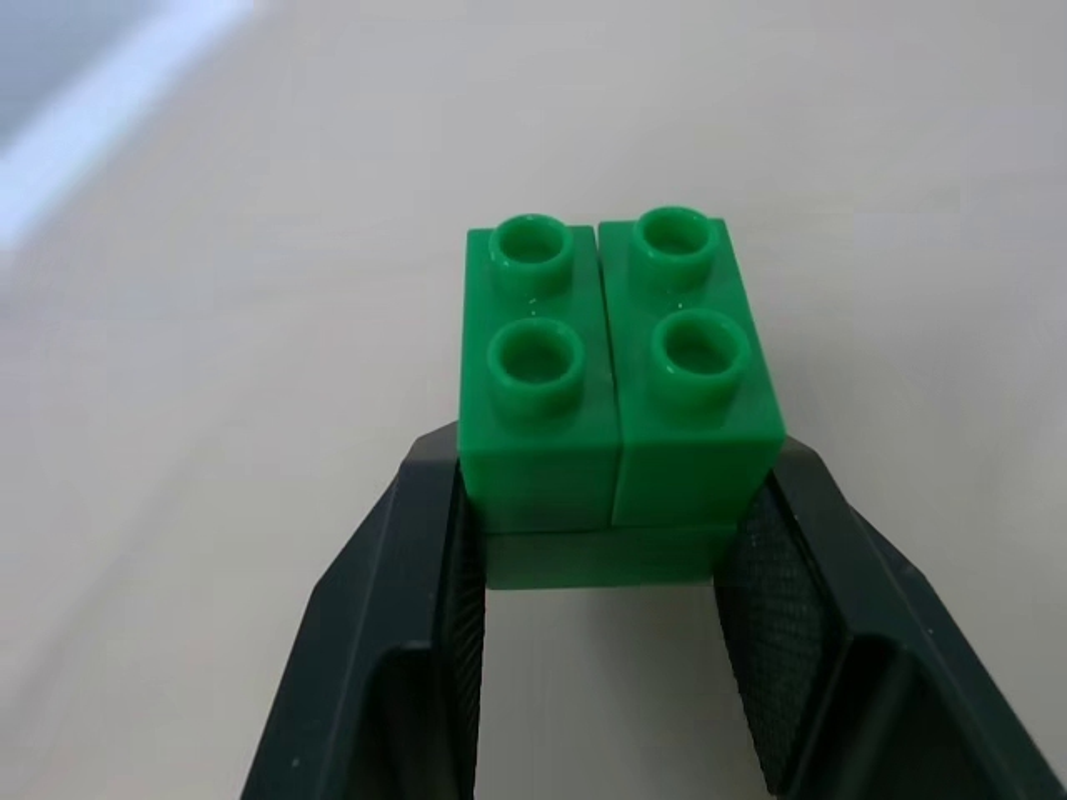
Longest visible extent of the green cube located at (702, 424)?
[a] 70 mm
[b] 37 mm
b
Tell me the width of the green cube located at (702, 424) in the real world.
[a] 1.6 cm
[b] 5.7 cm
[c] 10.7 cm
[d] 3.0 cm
a
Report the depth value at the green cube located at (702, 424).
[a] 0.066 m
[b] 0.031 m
a
